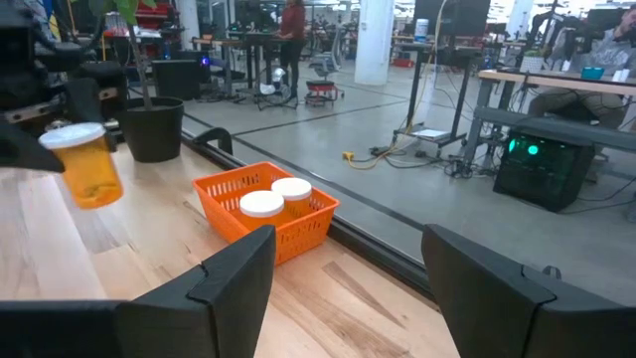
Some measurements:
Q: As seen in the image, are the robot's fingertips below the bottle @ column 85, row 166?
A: yes
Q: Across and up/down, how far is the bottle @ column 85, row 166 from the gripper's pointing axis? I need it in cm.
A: left 21.0 cm, down 2.8 cm
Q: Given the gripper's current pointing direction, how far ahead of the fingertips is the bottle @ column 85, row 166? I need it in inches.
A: 6.4 in
